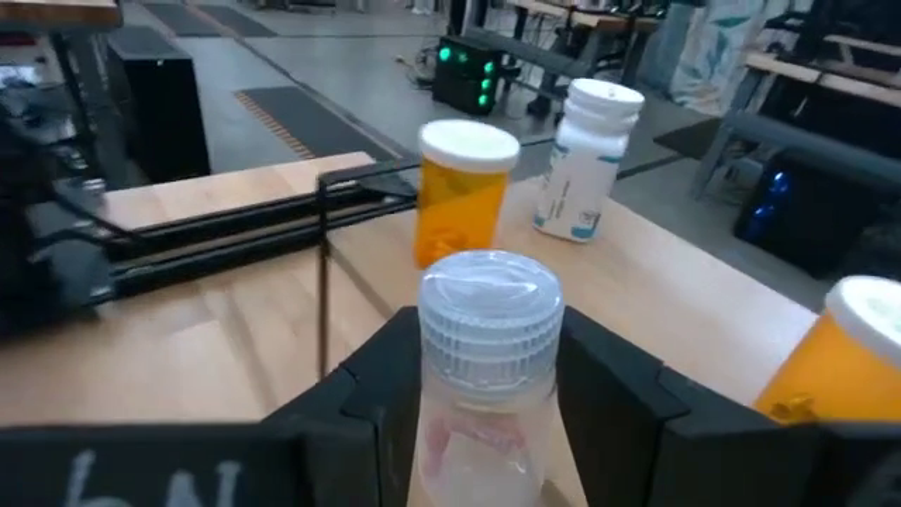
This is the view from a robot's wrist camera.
Measured from the camera, the pale label at 583,158 is 10 in away.
